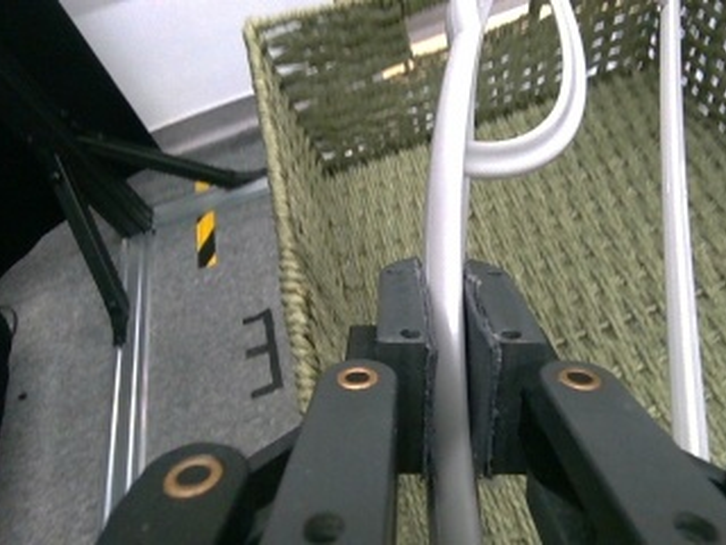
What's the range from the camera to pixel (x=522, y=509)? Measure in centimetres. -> about 21.2 cm
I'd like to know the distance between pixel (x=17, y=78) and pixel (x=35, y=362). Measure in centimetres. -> about 60.0 cm
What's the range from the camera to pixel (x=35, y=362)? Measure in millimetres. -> about 1139 mm
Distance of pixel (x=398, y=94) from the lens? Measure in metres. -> about 0.326 m
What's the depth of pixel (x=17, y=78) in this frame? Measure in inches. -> about 37.4 in
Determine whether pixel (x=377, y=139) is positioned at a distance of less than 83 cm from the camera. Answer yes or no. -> yes
